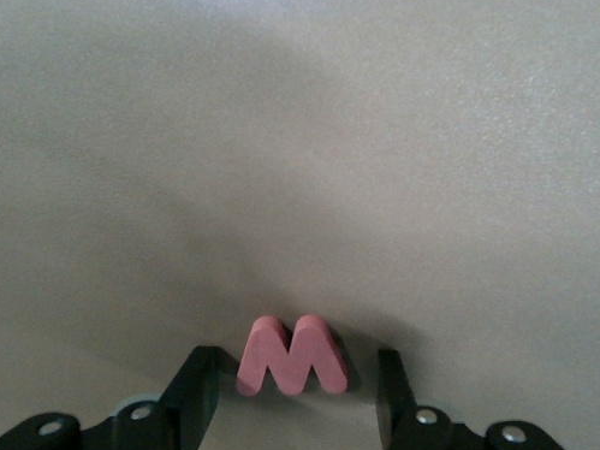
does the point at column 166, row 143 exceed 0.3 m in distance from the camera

No

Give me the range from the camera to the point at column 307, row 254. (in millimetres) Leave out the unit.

145

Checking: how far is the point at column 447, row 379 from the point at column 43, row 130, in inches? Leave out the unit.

5.8

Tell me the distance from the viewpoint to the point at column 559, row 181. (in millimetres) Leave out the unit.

133

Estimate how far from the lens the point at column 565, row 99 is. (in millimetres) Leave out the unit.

127

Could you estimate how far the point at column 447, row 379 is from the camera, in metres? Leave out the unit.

0.153

